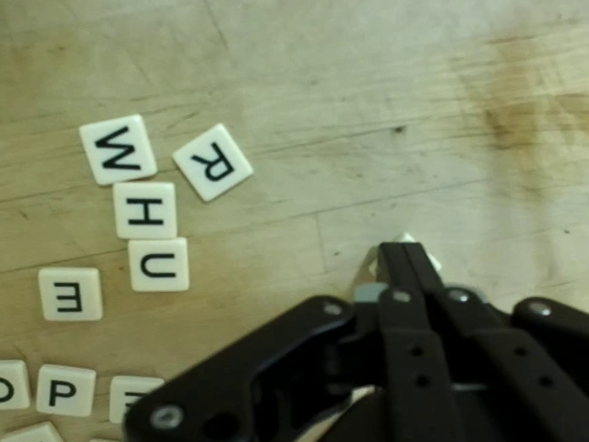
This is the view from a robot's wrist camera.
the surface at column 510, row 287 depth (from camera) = 18.0 cm.
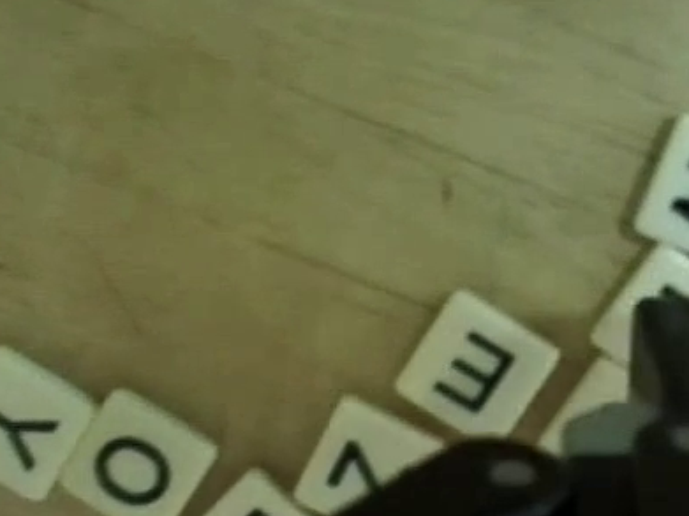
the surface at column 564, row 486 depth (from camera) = 11.9 cm.
